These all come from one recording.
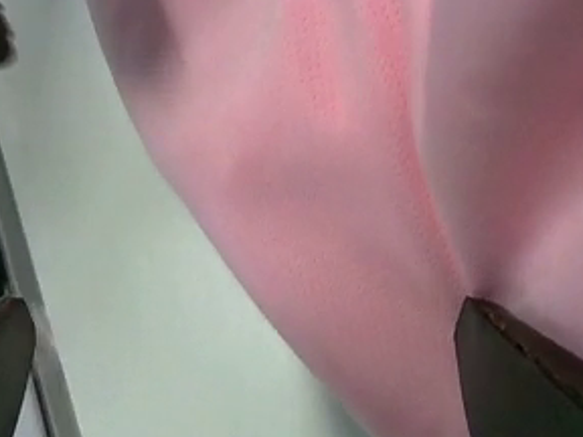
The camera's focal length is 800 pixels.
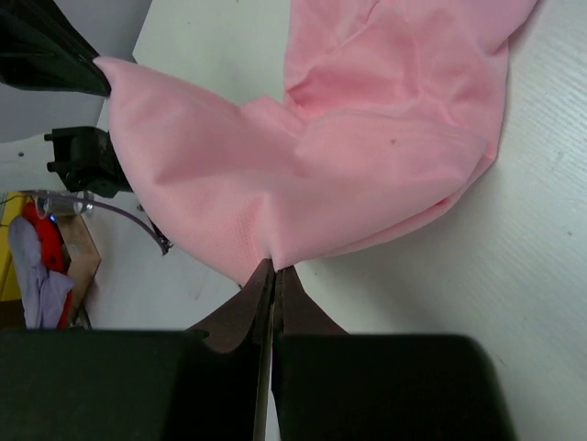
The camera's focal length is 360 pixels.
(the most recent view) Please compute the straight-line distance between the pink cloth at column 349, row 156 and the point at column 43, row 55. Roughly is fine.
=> 21 cm.
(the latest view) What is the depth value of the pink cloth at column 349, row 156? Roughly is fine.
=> 26 cm.
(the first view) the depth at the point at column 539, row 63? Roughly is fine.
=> 12 cm.
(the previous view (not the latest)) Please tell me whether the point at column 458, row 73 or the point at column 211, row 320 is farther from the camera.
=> The point at column 211, row 320.
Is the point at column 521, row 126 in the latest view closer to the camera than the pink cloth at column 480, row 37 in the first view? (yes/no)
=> No.
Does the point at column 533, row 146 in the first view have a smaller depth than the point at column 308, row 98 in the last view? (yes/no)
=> Yes.
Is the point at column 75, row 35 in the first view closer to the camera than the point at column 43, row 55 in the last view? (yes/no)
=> No.
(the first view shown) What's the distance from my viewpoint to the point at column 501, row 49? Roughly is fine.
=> 12 cm.
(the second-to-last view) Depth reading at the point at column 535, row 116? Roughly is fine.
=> 12 cm.
